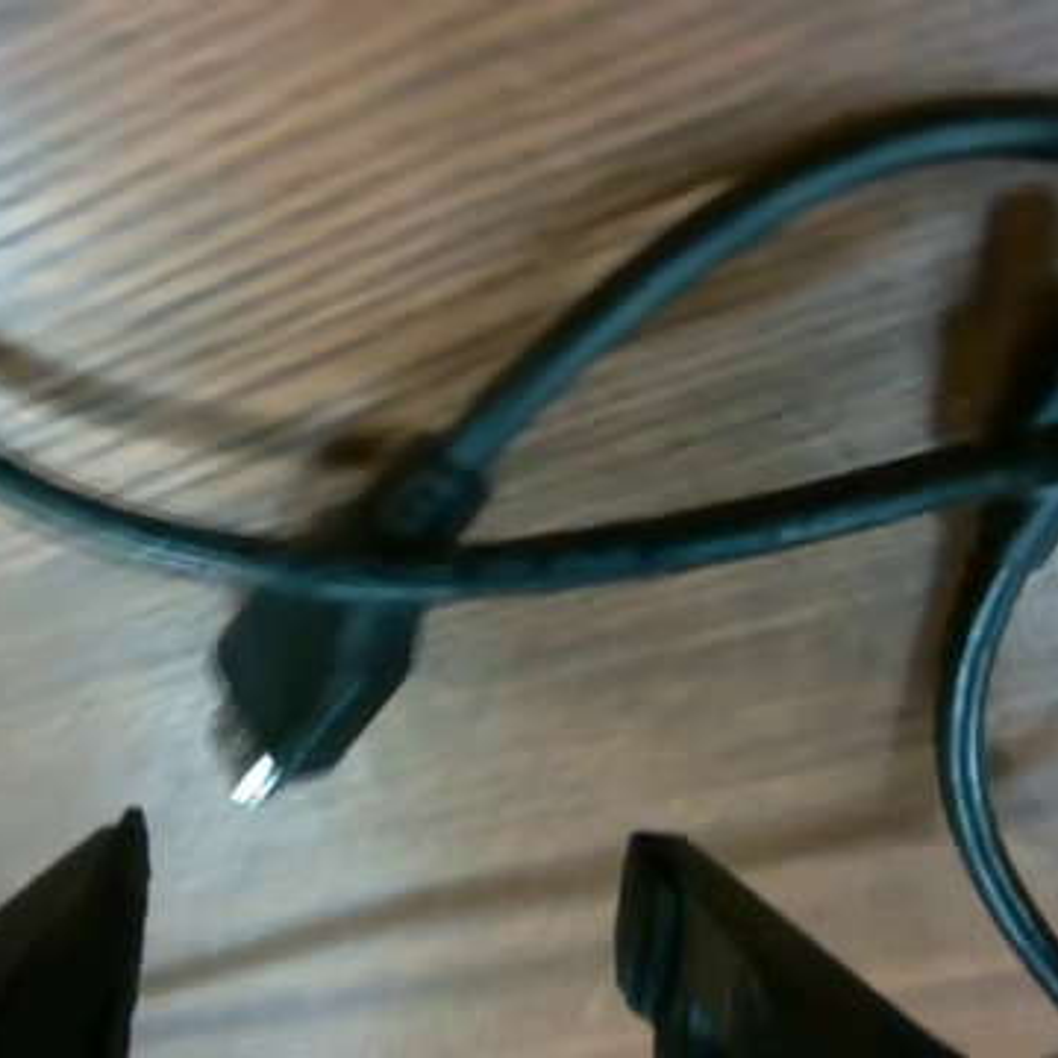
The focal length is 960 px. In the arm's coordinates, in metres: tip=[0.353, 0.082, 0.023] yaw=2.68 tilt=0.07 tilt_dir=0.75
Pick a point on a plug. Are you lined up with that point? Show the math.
Plug: pixel (318, 656)
Spot straight below the gripper: (402, 697)
Offset right in the picture ≈ -0.010 m
Offset up in the picture ≈ 0.006 m
Picture right, in the arm's axes = (cos(yaw), sin(yaw)) = (cos(2.68), sin(2.68)) = (-0.895, 0.445)
Picture up, in the arm's axes = (-sin(yaw), cos(yaw)) = (-0.445, -0.895)
Move = offset right · picture right + offset up · picture up = -0.010 · (-0.895, 0.445) + 0.006 · (-0.445, -0.895) = (0.006, -0.010) m
Goal = tip + move = (0.353, 0.082) + (0.006, -0.010) = (0.359, 0.072) m
Distance to move = √(0.006² + (-0.010)²) = 0.012 m
Lined up (within 0.02 m)? 0.012 < 0.02, so yes
